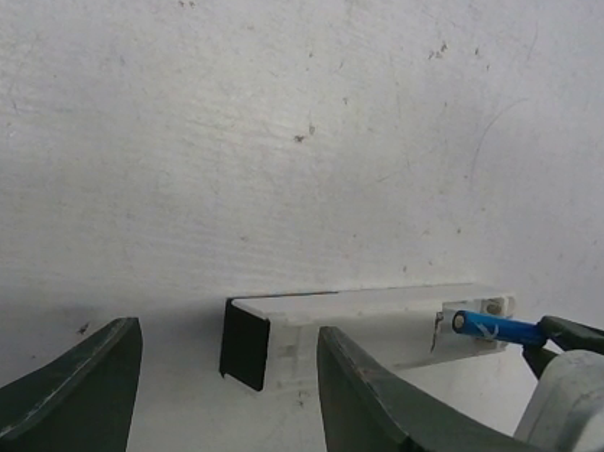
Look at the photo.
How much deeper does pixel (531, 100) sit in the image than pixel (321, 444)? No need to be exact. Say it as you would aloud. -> Six centimetres.
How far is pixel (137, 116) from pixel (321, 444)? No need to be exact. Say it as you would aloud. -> Fifteen centimetres.
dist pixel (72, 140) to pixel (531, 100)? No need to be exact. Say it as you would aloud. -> Twenty-three centimetres.
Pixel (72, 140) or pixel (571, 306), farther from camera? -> Pixel (571, 306).
